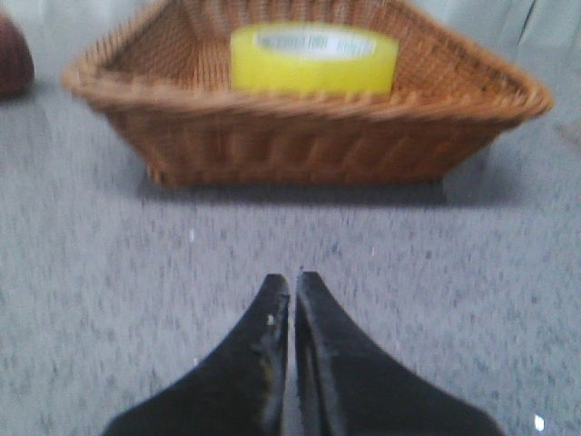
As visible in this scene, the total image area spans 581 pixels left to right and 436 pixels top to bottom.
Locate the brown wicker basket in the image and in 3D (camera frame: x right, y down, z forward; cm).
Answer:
(300, 137), at (0.4, -3.1, 22.2)

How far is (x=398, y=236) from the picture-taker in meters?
0.23

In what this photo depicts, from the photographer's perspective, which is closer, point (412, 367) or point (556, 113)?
point (412, 367)

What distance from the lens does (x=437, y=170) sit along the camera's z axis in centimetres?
25.5

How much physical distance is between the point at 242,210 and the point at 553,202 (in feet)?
0.59

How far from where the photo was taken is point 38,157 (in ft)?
0.89

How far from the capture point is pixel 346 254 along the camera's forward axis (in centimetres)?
21.2

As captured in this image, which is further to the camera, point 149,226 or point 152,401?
point 149,226

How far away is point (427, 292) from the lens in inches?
7.64

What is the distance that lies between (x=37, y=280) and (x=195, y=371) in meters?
0.15

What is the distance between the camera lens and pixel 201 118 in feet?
0.67

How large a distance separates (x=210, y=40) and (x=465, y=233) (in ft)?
1.14

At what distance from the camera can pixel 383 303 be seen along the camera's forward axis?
187 mm

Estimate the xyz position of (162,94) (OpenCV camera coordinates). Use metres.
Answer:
(-0.055, -0.045, 0.192)

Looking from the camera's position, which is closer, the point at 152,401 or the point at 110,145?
the point at 152,401

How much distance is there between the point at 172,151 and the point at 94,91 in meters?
0.05

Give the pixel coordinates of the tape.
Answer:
[312,57]

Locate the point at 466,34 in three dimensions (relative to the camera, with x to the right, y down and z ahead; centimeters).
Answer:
(23.5, -22.3, 60.7)

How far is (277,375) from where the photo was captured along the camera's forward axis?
2.63 inches
